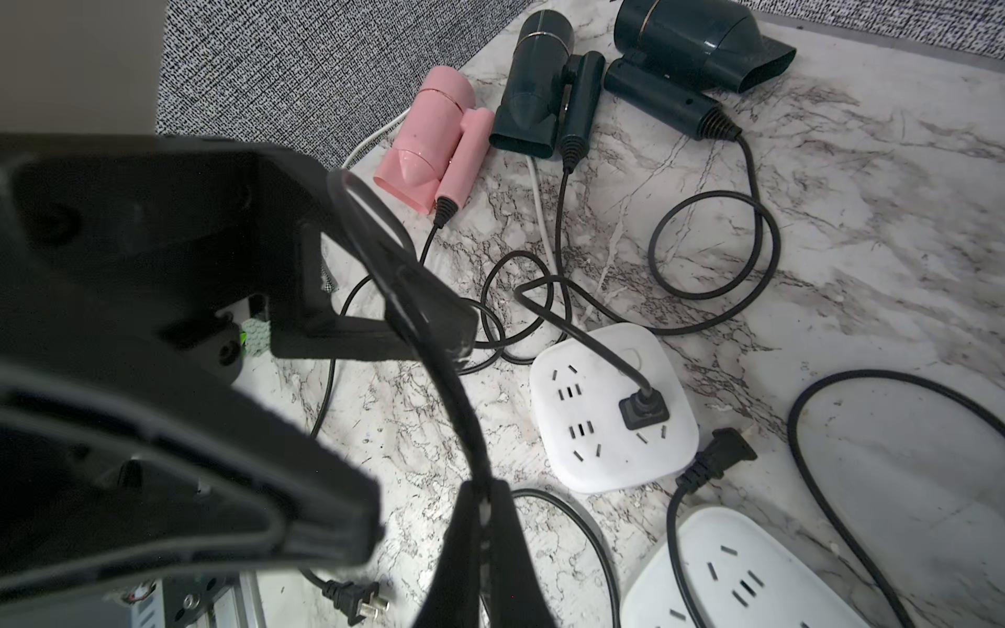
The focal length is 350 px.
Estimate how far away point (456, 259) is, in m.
0.38
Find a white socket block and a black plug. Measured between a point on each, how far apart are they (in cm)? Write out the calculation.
White socket block: at (602, 456), depth ≈ 22.9 cm
Black plug: at (727, 450), depth ≈ 21.3 cm
Gap in the image plane ≈ 7.2 cm
Depth gap = 22.9 − 21.3 = 1.6 cm
Total distance = √(gap in the image plane² + depth gap²) = √(7.2² + 1.6²) = 7.4 cm
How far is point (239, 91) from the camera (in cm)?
45.8
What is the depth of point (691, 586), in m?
0.19
